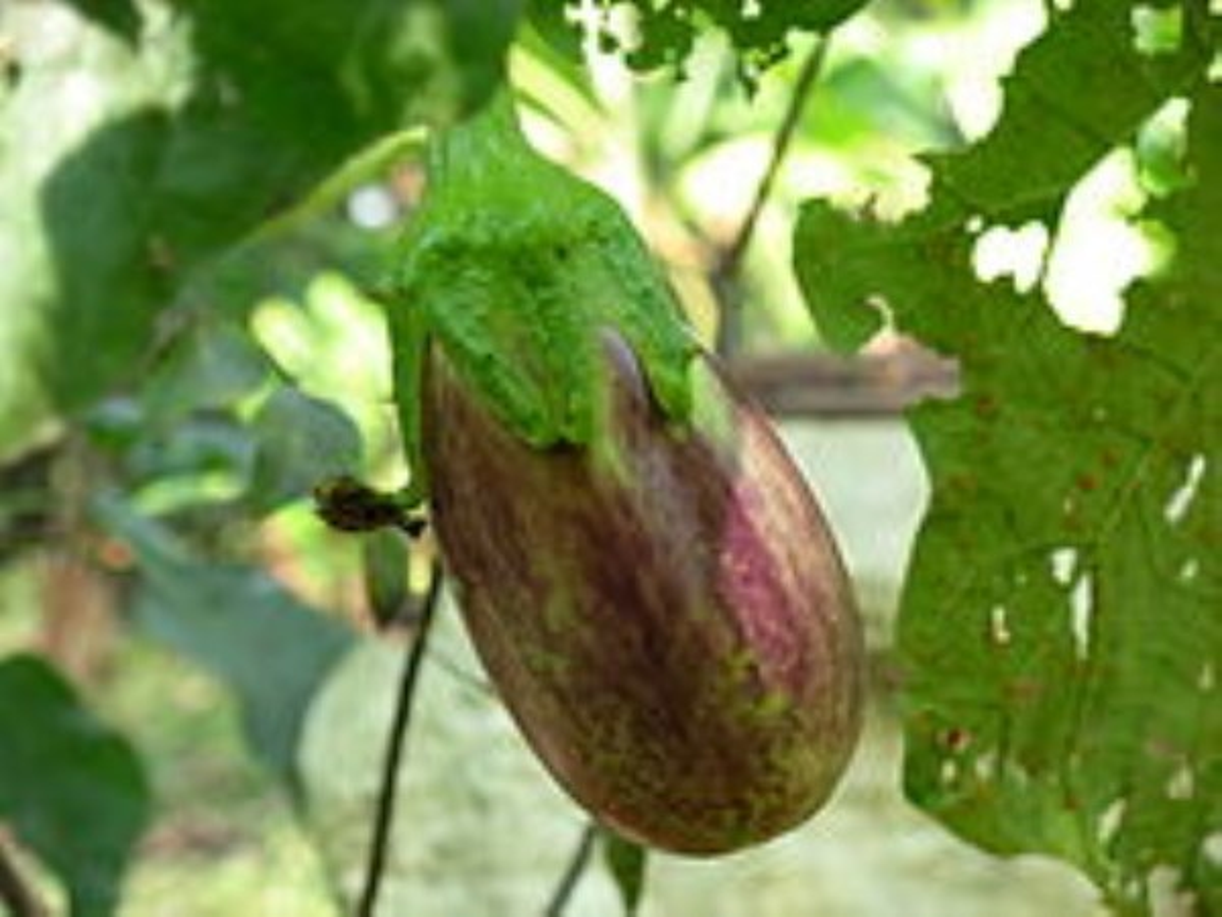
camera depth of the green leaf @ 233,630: 1341 mm.
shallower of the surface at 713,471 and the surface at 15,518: The surface at 713,471.
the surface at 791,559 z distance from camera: 777 mm.
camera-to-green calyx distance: 764 mm.
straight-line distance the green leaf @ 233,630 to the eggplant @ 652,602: 594 mm.
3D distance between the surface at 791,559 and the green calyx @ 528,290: 71 mm.
